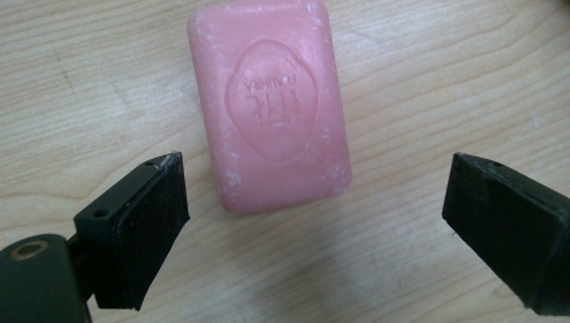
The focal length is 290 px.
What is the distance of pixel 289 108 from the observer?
0.346 feet

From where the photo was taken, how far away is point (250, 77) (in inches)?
4.08

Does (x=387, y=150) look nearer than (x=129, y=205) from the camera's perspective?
No

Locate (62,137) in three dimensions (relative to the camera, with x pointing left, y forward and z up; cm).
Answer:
(9.8, 12.7, 1.0)

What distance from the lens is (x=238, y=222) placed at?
13.6cm

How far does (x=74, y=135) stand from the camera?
127 millimetres

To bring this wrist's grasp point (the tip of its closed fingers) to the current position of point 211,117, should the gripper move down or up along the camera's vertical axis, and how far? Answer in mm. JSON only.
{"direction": "up", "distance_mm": 23}

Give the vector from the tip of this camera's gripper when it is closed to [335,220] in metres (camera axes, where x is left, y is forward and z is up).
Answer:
(-0.015, 0.027, -0.021)

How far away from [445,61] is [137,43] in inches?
5.63

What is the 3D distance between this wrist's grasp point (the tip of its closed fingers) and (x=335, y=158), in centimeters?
1.4

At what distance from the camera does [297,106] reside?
10.6 centimetres

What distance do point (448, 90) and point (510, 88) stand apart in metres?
0.033

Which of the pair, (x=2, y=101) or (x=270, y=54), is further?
(x=2, y=101)

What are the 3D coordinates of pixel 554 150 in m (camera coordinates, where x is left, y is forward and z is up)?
(-0.137, 0.148, 0.006)

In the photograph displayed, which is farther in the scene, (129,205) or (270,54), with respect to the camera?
(270,54)

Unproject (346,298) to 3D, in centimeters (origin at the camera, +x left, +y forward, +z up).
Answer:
(-3.0, 14.3, -6.7)

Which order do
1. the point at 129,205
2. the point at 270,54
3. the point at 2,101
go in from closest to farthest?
the point at 129,205 < the point at 270,54 < the point at 2,101

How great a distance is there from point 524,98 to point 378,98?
0.249 ft

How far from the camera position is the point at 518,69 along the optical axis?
14.4cm

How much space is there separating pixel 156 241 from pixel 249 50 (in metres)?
0.069

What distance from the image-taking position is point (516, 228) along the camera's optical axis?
69 mm

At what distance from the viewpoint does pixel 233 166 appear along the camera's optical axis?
0.344 ft

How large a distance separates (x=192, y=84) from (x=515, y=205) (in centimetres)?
12.3

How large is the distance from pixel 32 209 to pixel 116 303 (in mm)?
97

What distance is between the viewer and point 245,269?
138mm

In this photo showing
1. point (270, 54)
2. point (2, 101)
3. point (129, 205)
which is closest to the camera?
point (129, 205)

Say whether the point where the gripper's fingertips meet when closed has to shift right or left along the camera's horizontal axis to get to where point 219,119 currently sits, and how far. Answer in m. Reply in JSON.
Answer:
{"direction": "left", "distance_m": 0.033}
